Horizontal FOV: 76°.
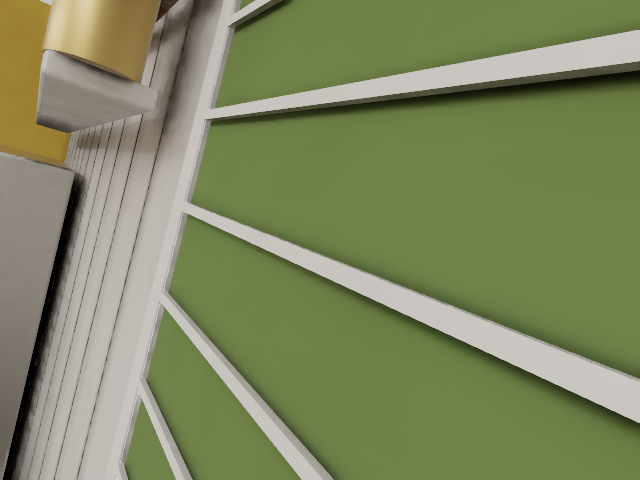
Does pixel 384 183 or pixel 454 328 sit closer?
pixel 454 328

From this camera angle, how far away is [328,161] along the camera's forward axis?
308mm

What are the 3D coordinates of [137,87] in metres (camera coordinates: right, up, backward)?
(-0.310, 0.259, -0.701)

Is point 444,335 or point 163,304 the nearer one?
point 444,335

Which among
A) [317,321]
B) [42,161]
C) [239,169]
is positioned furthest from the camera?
[42,161]

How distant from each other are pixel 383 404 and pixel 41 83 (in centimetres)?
84.2

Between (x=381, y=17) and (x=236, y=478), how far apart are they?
0.365 m

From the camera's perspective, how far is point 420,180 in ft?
0.764

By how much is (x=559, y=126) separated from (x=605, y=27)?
0.137 feet

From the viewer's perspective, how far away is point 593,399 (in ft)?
0.460

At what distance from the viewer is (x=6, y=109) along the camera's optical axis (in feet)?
9.191

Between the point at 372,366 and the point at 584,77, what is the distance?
0.569 ft

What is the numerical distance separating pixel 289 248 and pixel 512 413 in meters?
0.185

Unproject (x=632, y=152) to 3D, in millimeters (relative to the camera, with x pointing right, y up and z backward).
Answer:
(116, 32, -153)

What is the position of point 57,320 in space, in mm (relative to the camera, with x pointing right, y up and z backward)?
(-1068, -328, -1681)

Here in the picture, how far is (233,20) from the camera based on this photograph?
506 mm

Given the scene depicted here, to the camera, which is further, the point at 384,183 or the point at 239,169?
the point at 239,169

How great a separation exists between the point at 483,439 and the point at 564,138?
13.3 cm

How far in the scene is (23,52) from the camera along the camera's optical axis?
279.4cm

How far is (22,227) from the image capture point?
1.636m

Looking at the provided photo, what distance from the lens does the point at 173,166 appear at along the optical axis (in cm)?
75.0

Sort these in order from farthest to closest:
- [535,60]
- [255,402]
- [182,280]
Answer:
[182,280] > [255,402] > [535,60]

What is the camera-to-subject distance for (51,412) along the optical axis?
136.2 centimetres
